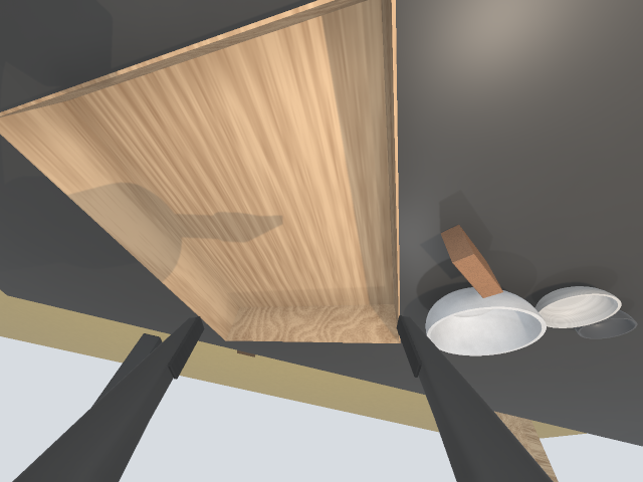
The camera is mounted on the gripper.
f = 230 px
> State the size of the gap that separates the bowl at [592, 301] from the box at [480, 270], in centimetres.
10
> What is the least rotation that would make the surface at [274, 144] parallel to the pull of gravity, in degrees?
90
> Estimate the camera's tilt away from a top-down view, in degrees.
43
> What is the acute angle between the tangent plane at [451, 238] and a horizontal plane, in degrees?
90
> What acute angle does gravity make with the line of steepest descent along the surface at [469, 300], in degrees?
9
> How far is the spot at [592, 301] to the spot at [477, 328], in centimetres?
14
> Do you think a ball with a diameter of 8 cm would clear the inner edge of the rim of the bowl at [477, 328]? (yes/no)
Yes.
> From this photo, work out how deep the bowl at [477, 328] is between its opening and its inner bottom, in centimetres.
5
